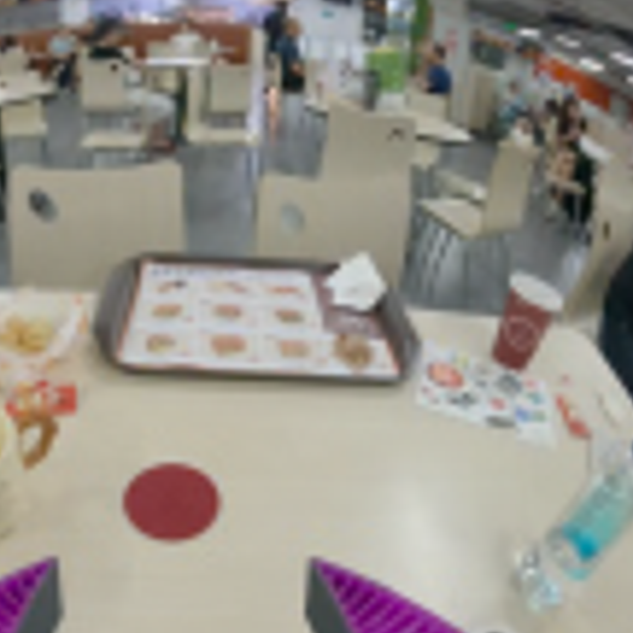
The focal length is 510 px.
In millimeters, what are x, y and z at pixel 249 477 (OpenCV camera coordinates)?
(-63, 159, 487)

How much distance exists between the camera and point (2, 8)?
17.911 ft

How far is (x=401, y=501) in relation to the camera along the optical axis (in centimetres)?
49.8

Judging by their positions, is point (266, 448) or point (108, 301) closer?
point (266, 448)

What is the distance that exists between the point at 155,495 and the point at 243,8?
25.415 ft

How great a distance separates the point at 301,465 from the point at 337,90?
2.395 metres

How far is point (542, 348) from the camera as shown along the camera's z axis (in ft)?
2.684

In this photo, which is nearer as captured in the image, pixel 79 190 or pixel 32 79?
pixel 79 190

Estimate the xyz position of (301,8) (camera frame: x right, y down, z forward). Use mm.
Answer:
(77, -4578, 6615)

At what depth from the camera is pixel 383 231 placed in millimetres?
1047

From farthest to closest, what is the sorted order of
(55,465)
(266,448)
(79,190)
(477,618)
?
(79,190)
(266,448)
(55,465)
(477,618)

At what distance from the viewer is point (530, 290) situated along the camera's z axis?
700 millimetres

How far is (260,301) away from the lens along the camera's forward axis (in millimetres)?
750

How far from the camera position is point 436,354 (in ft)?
2.405

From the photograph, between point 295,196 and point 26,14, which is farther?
point 26,14

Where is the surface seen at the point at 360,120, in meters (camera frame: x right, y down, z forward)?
(0.194, -0.727, 1.810)

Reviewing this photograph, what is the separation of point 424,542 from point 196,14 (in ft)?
25.412

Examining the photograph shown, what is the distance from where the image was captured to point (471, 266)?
121.16 inches

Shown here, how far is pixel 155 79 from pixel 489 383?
193.76 inches

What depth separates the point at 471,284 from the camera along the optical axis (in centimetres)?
285.4

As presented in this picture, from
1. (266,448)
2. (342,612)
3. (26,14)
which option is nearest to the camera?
(342,612)

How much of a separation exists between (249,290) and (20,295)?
0.349 meters

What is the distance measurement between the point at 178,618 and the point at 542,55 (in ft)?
27.951
